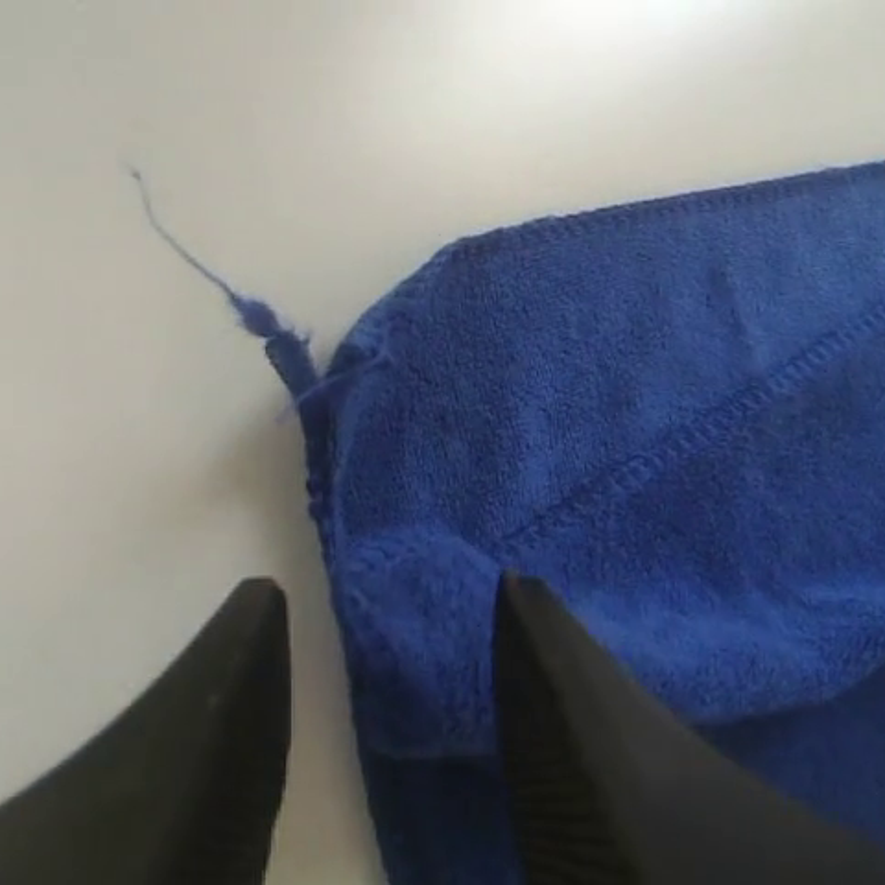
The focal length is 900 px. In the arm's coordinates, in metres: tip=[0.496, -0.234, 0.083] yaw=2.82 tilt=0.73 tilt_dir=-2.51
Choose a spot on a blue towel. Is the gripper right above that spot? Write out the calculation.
Blue towel: pixel (686, 410)
Going straight down, the gripper lands at: (215, 628)
Gap right in the picture ~ 0.110 m
Gap up in the picture ~ 0.052 m
Picture right, in the arm's axes = (cos(yaw), sin(yaw)) = (cos(2.82), sin(2.82)) = (-0.949, 0.316)
Picture up, in the arm's axes = (-sin(yaw), cos(yaw)) = (-0.316, -0.949)
Move = gap right * picture right + gap up * picture up = 0.110 * (-0.949, 0.316) + 0.052 * (-0.316, -0.949) = (-0.121, -0.015) m
New position = tip + move = (0.496, -0.234) + (-0.121, -0.015) = (0.375, -0.249) m
Distance to move = sqrt((-0.121)**2 + (-0.015)**2) = 0.122 m
Lined up (within 0.02 m)? 0.122 >= 0.02, so no
